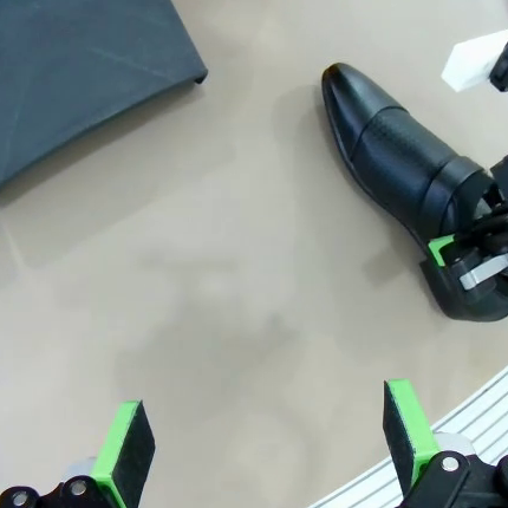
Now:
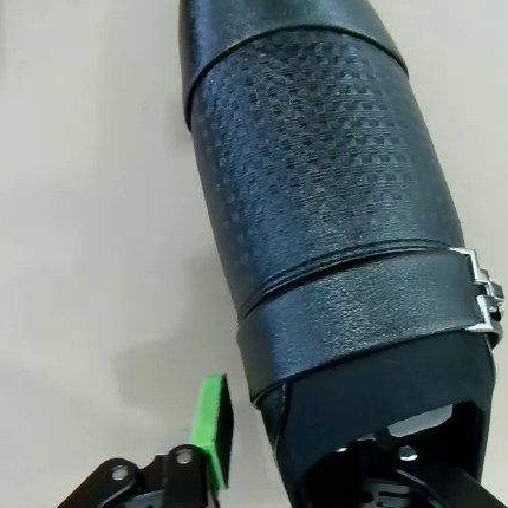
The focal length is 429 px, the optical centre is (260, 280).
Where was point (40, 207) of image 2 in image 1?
[279, 217]
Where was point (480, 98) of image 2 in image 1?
[437, 127]
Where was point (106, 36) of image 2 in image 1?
[287, 135]
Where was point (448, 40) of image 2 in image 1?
[417, 107]
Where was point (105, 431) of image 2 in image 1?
[332, 331]
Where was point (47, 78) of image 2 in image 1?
[265, 157]
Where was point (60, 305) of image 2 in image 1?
[298, 263]
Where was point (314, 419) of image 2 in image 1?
[443, 218]
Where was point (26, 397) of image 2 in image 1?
[284, 326]
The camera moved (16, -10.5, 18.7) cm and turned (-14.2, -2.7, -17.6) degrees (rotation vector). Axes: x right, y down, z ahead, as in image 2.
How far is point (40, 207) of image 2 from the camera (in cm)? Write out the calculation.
In image 1: (279, 217)
Lens distortion: too large to triangulate
Depth ≈ 16.8 cm
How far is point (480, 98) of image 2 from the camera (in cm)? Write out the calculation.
In image 1: (437, 127)
Lens distortion: too large to triangulate
Depth ≈ 16.8 cm
